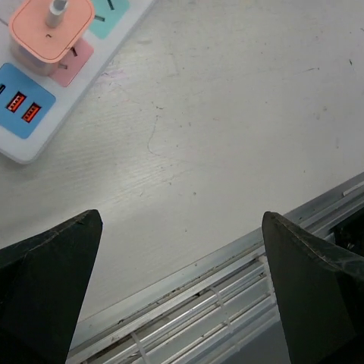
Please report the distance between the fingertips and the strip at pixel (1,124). Around 12.6 cm, I'd say.
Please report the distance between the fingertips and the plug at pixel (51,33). Around 11.4 cm, I'd say.
